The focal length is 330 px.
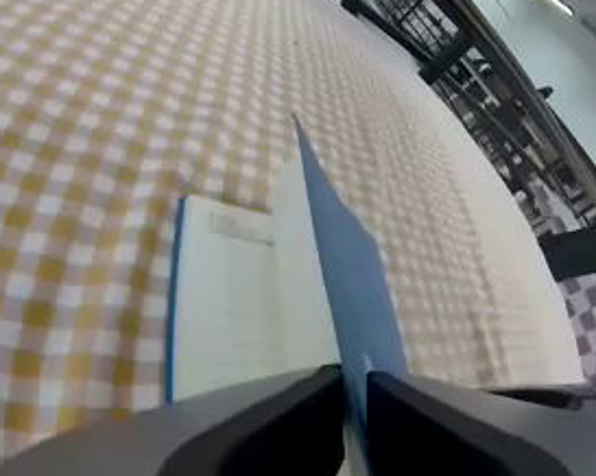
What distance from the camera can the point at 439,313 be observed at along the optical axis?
268 mm

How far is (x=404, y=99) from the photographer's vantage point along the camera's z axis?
1.698 ft

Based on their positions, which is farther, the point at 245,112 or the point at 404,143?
the point at 404,143

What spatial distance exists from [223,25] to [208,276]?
0.266 m

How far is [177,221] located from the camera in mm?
173

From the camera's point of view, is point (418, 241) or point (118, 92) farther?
point (418, 241)

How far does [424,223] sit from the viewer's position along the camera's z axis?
0.331 meters

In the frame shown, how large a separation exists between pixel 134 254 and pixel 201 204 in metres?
0.050

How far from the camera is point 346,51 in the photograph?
0.471 m

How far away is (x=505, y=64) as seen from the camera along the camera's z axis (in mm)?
994

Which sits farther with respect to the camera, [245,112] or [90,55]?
[245,112]

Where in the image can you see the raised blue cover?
[335,280]

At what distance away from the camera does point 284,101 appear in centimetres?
28.9

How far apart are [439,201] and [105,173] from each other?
0.354 meters

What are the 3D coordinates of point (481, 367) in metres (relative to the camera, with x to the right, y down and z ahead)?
(0.163, 0.123, 0.263)

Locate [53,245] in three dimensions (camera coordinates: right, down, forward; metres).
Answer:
(-0.107, 0.005, 0.132)

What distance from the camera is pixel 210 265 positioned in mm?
173

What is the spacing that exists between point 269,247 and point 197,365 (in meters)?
0.081

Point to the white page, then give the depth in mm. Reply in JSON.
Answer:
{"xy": [230, 300], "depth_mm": 169}
